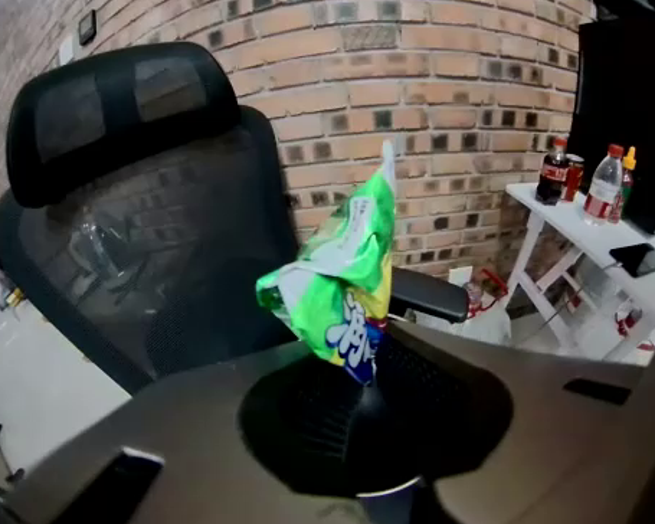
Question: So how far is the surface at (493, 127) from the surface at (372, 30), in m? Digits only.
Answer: 0.373

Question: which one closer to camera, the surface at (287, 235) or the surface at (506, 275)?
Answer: surface at (287, 235)

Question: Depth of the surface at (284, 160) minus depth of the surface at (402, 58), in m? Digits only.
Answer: 0.182

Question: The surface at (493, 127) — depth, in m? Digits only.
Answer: 0.378

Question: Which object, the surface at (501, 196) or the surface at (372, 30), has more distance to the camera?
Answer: surface at (501, 196)

